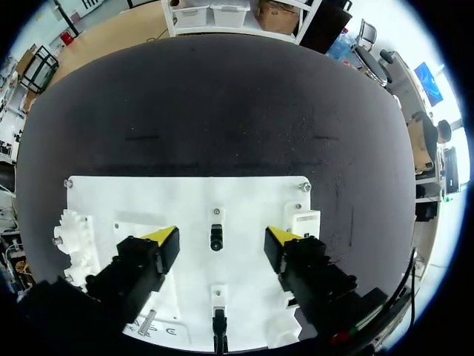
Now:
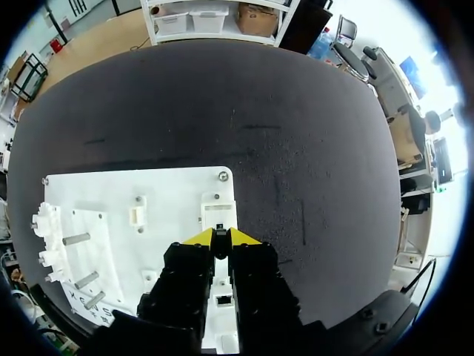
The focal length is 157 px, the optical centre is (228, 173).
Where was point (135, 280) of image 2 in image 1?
[199, 296]
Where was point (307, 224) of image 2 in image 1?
[354, 227]
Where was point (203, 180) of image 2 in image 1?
[285, 190]
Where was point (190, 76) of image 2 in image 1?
[256, 75]
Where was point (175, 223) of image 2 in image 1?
[257, 234]
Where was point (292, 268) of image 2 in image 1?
[341, 265]
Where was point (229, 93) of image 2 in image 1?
[297, 100]
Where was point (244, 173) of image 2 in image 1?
[315, 183]
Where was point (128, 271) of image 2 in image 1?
[192, 287]
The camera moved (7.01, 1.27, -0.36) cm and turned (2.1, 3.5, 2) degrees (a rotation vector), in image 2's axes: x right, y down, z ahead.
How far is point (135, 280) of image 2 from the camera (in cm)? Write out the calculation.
In image 1: (199, 296)
Lens distortion: too large to triangulate
Depth by eye ~ 12.0 cm
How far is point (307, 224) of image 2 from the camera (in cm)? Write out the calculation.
In image 1: (354, 227)
Lens distortion: too large to triangulate
Depth by eye ~ 16.4 cm
